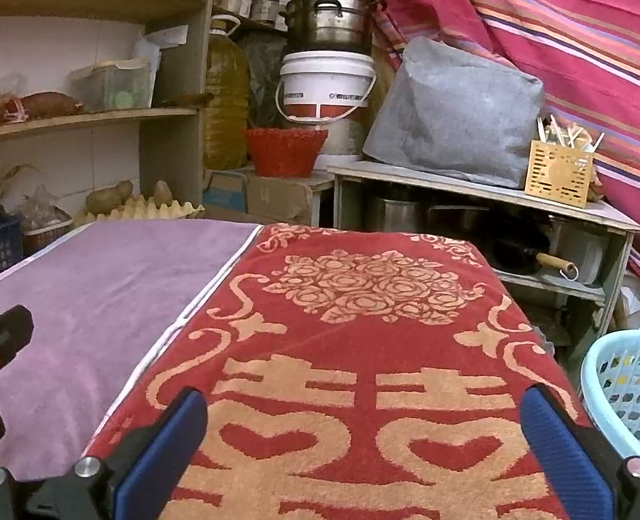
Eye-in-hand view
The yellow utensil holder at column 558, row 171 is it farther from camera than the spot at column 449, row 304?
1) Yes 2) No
1
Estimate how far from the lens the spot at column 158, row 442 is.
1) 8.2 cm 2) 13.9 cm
1
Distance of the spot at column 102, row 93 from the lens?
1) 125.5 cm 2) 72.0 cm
2
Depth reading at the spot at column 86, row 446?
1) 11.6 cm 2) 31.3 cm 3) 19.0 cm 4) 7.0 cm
3
